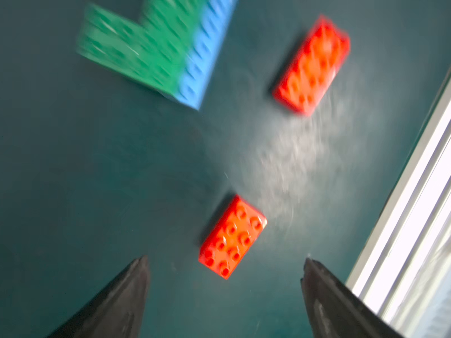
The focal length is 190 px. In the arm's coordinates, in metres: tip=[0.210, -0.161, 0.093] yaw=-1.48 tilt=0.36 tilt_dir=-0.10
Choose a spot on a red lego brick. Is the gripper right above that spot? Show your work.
Red lego brick: pixel (241, 224)
Where the gripper would land: (221, 213)
Offset right in the picture ≈ 0.017 m
Offset up in the picture ≈ -0.007 m
Picture right, in the arm's axes = (cos(yaw), sin(yaw)) = (cos(-1.48), sin(-1.48)) = (0.091, -0.996)
Picture up, in the arm's axes = (-sin(yaw), cos(yaw)) = (0.996, 0.091)
Move = offset right · picture right + offset up · picture up = 0.017 · (0.091, -0.996) + (-0.007) · (0.996, 0.091) = (-0.005, -0.018) m
Goal = tip + move = (0.210, -0.161) + (-0.005, -0.018) = (0.205, -0.179) m
Distance to move = √((-0.005)² + (-0.018)²) = 0.019 m
Lined up (within 0.02 m)? 0.019 < 0.02, so yes
